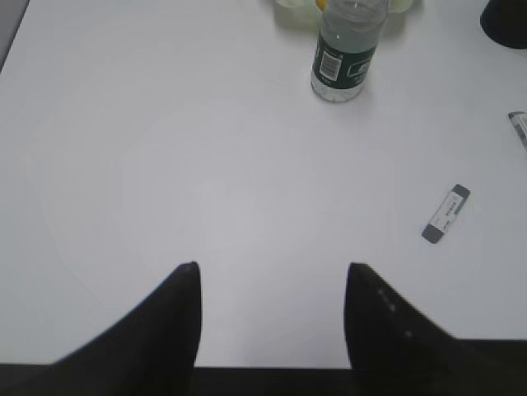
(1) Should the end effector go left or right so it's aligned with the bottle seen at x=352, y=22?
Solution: Right.
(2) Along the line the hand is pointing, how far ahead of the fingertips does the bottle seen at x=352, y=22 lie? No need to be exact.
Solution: 28cm.
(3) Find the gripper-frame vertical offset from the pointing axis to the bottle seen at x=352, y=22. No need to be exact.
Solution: Up: 8cm.
